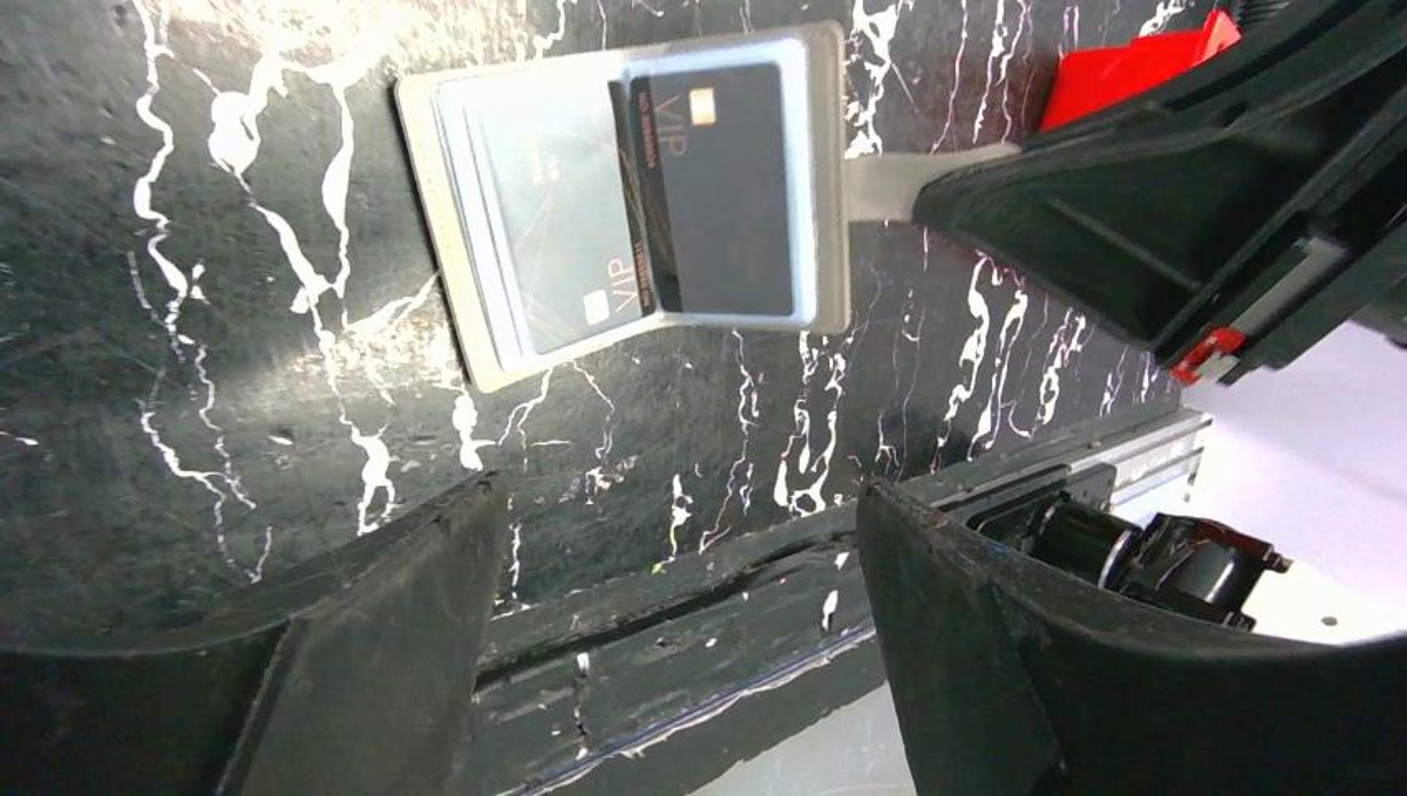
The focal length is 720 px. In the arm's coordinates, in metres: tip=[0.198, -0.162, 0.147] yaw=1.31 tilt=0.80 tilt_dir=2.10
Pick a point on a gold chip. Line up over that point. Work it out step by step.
Gold chip: pixel (705, 108)
Spot straight below the gripper: (460, 350)
Offset right in the picture ≈ 0.074 m
Offset up in the picture ≈ 0.080 m
Picture right, in the arm's axes = (cos(yaw), sin(yaw)) = (cos(1.31), sin(1.31)) = (0.258, 0.966)
Picture up, in the arm's axes = (-sin(yaw), cos(yaw)) = (-0.966, 0.258)
Move = offset right · picture right + offset up · picture up = 0.074 · (0.258, 0.966) + 0.080 · (-0.966, 0.258) = (-0.058, 0.092) m
New position = tip + move = (0.198, -0.162) + (-0.058, 0.092) = (0.140, -0.070) m
Distance to move = √((-0.058)² + 0.092²) = 0.109 m
Lined up before the move (within 0.02 m)? 0.109 ≥ 0.02, so no
